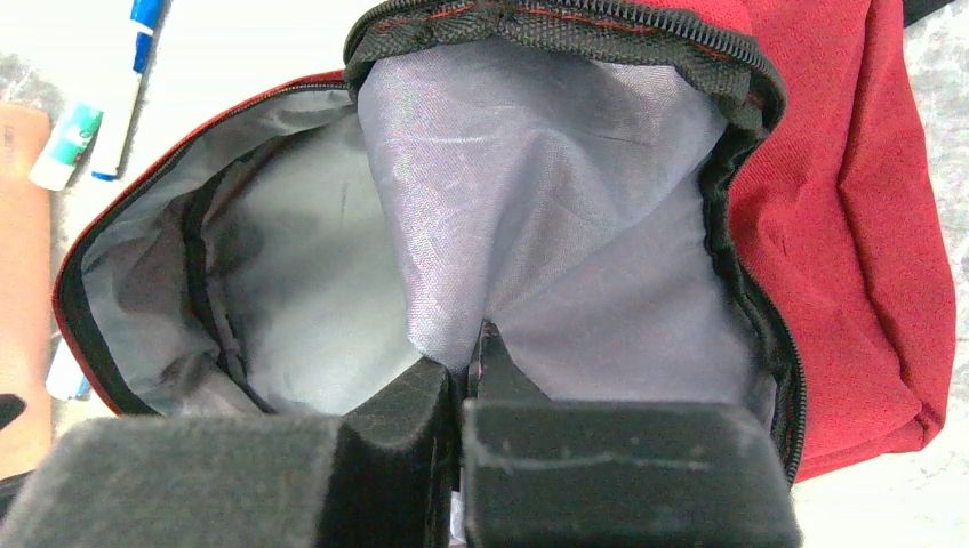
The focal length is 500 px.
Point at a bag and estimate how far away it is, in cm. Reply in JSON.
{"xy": [529, 177], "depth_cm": 14.5}
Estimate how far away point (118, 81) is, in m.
0.34
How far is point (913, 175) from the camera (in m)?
0.26
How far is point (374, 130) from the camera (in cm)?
13.7
